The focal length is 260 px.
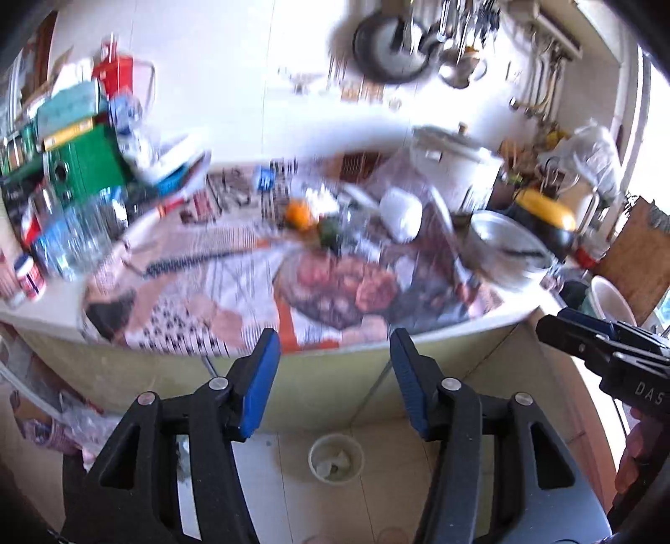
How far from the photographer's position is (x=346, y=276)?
411 millimetres

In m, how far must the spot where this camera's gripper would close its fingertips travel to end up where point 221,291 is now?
0.28

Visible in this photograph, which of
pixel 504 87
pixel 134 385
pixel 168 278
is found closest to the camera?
pixel 168 278

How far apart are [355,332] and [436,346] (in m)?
0.21

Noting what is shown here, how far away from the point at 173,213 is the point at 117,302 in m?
0.27

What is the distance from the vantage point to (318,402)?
1.849 feet

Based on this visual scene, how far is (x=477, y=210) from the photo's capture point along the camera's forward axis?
556 mm

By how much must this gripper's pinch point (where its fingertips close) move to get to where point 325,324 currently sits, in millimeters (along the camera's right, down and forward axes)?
(-14, 37, 206)

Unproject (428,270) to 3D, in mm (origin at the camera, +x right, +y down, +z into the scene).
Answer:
(169, 2, 450)

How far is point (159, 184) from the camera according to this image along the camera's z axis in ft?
1.62

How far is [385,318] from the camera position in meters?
0.36

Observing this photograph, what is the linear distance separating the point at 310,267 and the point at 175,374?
1.052 feet

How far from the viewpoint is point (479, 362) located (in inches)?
23.88

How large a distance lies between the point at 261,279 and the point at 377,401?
18.98 inches

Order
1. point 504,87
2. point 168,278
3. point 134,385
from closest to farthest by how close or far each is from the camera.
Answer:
point 168,278 → point 134,385 → point 504,87

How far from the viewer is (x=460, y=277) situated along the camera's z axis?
0.43 m

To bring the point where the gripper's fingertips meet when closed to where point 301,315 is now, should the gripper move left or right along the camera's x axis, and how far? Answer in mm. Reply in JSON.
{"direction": "left", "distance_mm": 46}

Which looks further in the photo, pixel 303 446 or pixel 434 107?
pixel 303 446

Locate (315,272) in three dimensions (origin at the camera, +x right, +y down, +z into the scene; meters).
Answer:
(-0.031, 0.004, 0.409)

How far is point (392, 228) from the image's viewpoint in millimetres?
496

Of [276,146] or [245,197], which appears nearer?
[245,197]

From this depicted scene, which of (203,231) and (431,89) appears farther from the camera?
(431,89)

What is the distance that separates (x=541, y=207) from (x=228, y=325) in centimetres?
75.0

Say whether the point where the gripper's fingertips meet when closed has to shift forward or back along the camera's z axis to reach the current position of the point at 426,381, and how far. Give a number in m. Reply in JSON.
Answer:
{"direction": "back", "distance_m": 0.053}

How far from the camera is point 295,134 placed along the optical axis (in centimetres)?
65.3

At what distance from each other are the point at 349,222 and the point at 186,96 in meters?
0.58

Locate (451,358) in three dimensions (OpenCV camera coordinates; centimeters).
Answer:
(26.2, 20.1, 51.8)
